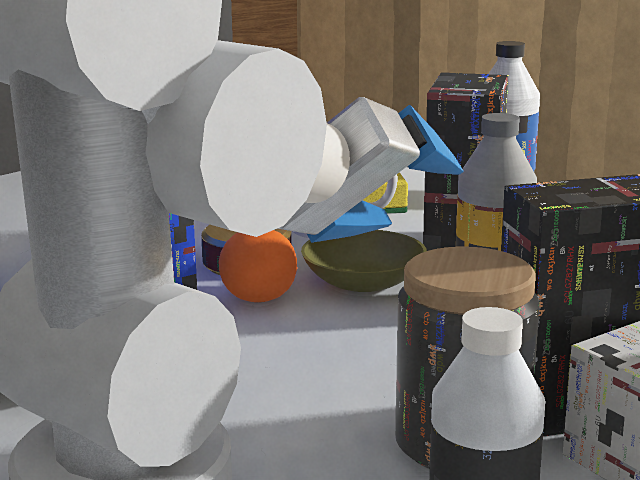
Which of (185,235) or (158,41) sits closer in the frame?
(158,41)

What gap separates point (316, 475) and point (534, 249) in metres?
0.20

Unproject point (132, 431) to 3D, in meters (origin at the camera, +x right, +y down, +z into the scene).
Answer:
(-0.099, 0.101, 0.561)

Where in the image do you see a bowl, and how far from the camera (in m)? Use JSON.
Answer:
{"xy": [362, 258], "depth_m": 0.998}

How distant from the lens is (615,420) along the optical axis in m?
0.64

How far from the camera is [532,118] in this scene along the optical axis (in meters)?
1.13

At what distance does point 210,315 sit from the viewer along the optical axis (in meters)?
0.59

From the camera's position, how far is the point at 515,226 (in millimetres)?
691

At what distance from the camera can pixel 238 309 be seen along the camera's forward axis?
0.91m

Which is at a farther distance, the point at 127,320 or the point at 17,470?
the point at 17,470

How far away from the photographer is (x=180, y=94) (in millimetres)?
536

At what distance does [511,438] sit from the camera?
526 mm

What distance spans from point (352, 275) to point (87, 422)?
0.38m

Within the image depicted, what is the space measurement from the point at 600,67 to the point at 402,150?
3.31 m

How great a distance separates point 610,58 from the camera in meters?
3.77

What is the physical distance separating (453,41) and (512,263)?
3786 mm

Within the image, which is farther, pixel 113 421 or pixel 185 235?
pixel 185 235

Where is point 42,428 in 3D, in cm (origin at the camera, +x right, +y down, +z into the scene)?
(-17.1, 11.6, 65.2)
